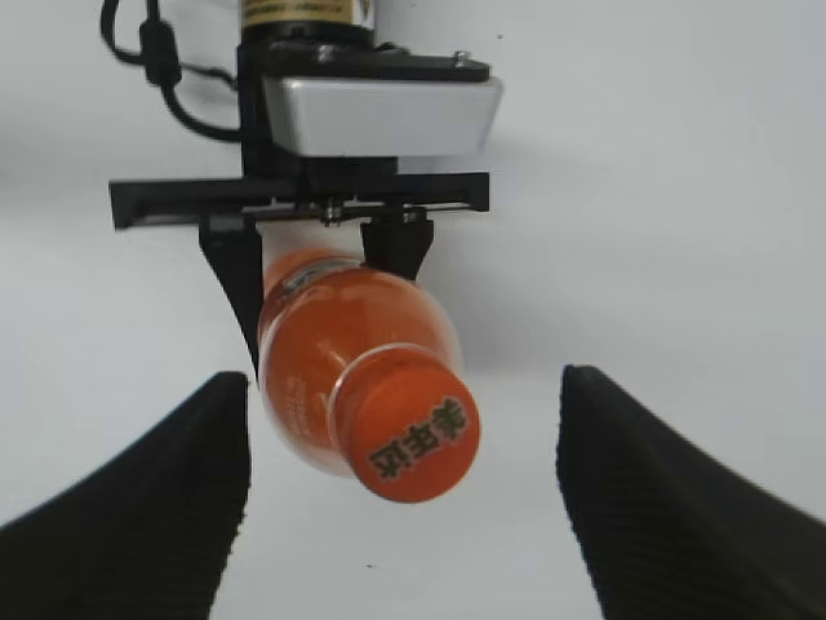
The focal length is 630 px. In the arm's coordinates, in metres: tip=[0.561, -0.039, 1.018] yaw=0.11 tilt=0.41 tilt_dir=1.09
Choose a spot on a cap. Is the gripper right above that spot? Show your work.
Cap: pixel (409, 438)
Going straight down, the gripper lands at: (402, 410)
Gap right in the picture: about 0.001 m
Gap up in the picture: about -0.006 m
Picture right, in the arm's axes = (cos(yaw), sin(yaw)) = (cos(0.11), sin(0.11)) = (0.994, 0.110)
Picture up, in the arm's axes = (-sin(yaw), cos(yaw)) = (-0.110, 0.994)
Move = gap right * picture right + gap up * picture up = 0.001 * (0.994, 0.110) + (-0.006) * (-0.110, 0.994) = (0.002, -0.006) m
New position = tip + move = (0.561, -0.039) + (0.002, -0.006) = (0.563, -0.045) m
Distance to move = sqrt(0.002^2 + (-0.006)^2) = 0.006 m
Lined up (within 0.02 m)? 0.006 < 0.02, so yes
